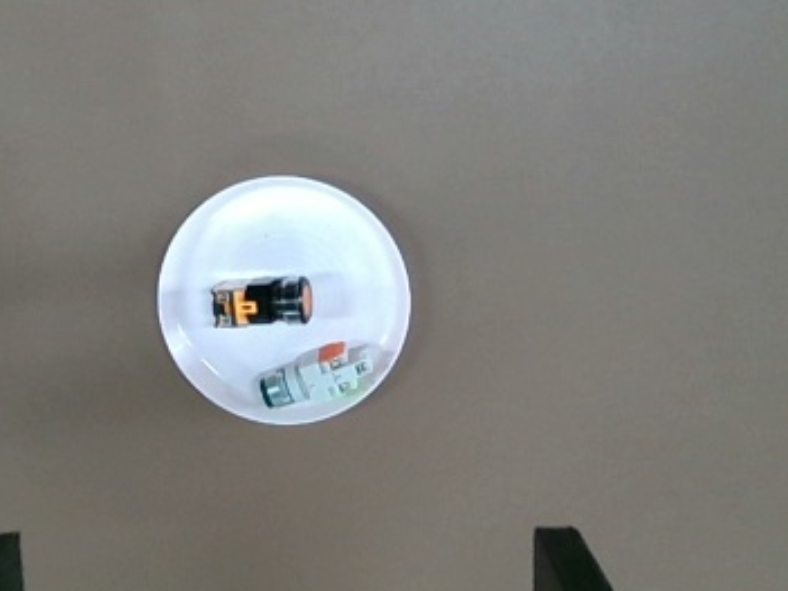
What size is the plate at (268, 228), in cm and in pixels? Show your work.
True size ~ 18.5 cm
Edge pixels: (158, 299), (409, 299)
Apparent size = 409 - 158 = 251 px
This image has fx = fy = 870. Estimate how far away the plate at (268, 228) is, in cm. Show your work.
Depth = focal length * true size / apparent size = 870 * 18.5 / 251 = 64.1 cm
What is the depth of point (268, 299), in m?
0.614
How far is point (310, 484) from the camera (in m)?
0.672
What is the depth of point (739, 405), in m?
0.646
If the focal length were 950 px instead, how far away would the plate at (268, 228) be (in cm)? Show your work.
Depth = focal length * true size / apparent size = 950 * 18.5 / 251 = 70.0 cm
